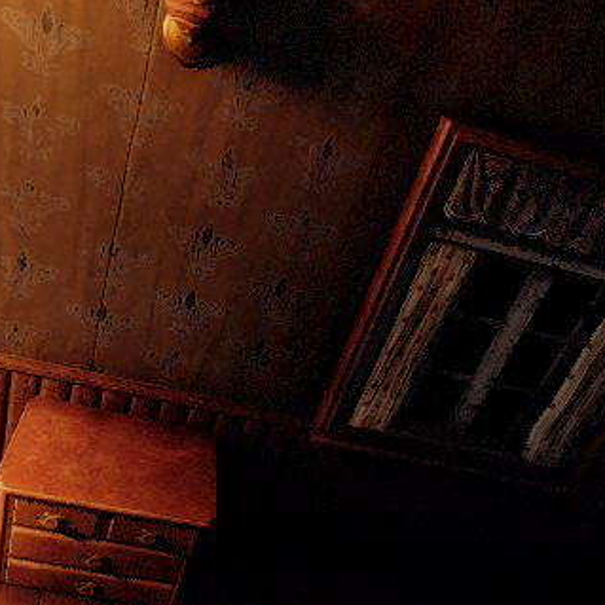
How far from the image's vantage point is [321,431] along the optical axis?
3.23m

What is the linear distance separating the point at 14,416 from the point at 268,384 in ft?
4.44

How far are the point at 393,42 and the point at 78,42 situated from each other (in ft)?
4.02

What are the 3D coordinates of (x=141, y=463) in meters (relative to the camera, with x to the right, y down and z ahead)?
(-0.78, 0.77, 2.76)

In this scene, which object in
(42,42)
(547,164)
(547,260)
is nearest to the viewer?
(42,42)

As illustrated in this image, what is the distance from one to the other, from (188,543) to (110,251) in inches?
55.0

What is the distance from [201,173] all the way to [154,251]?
0.42m

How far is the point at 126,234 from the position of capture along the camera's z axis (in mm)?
2701

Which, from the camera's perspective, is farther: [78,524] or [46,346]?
[46,346]

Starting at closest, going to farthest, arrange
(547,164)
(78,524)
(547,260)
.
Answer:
(78,524), (547,164), (547,260)

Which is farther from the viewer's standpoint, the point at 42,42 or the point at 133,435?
the point at 133,435

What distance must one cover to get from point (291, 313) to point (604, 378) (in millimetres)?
1668

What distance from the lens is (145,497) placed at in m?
2.58

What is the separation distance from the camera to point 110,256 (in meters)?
2.73

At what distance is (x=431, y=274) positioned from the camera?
2.96 meters

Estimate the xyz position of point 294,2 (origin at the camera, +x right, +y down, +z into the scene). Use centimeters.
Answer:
(-5, -112, 243)

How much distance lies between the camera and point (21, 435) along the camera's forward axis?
2.65 metres

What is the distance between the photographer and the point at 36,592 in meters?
2.67

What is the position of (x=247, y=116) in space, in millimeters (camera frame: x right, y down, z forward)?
(-246, -754, 2578)

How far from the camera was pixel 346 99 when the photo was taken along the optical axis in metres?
2.62

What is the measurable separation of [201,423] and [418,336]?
1194 mm

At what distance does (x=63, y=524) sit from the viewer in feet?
8.20

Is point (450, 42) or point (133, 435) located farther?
point (133, 435)
